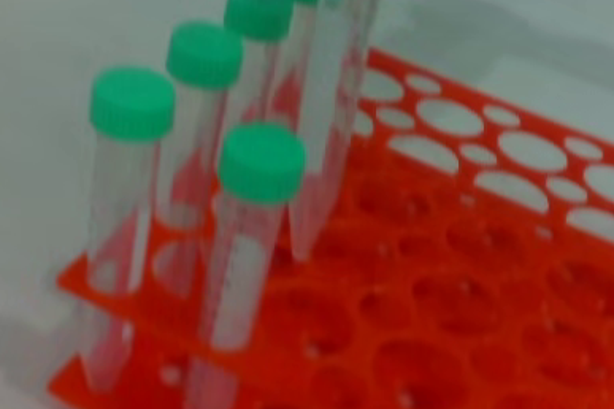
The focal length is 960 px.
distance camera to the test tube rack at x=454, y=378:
0.277 metres
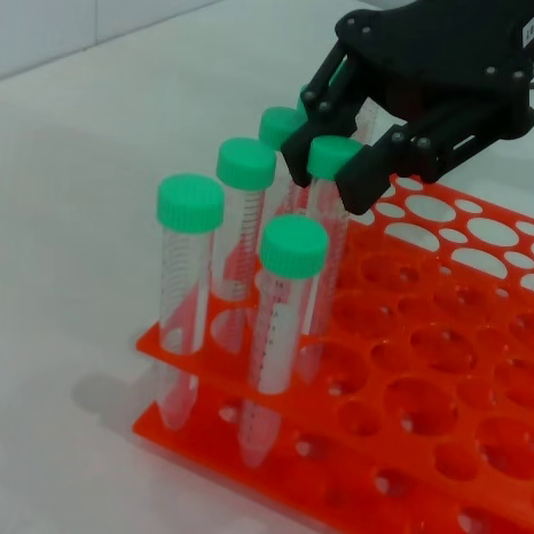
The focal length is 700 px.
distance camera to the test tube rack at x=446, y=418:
0.261 metres
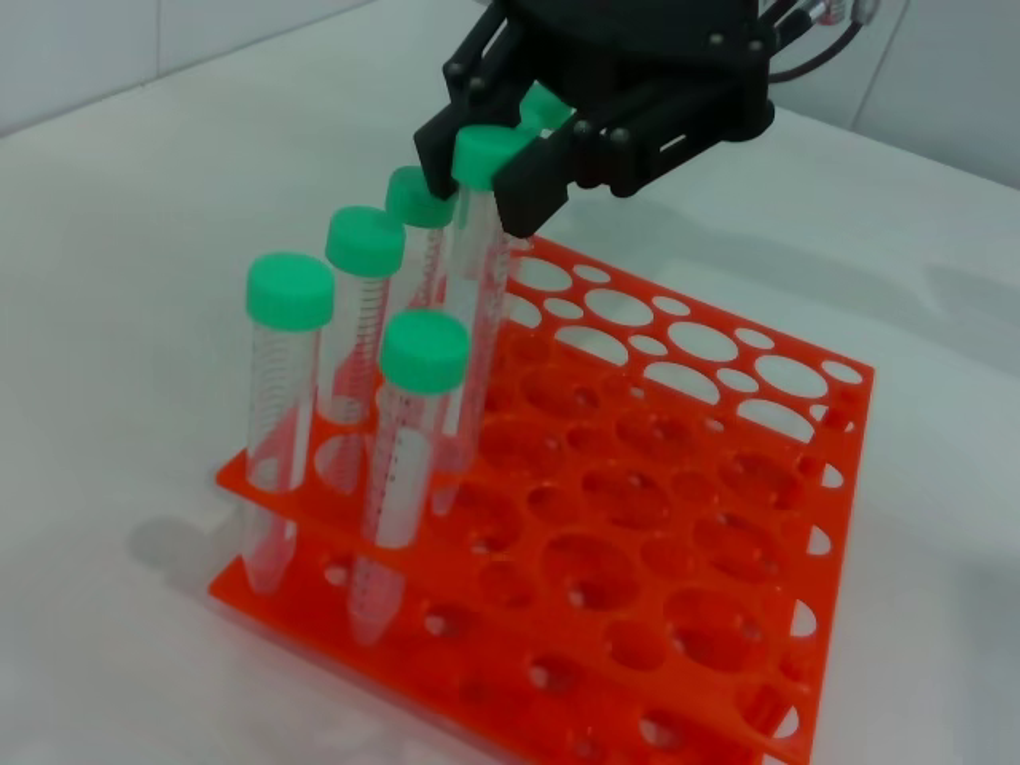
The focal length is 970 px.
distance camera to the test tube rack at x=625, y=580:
0.272 metres
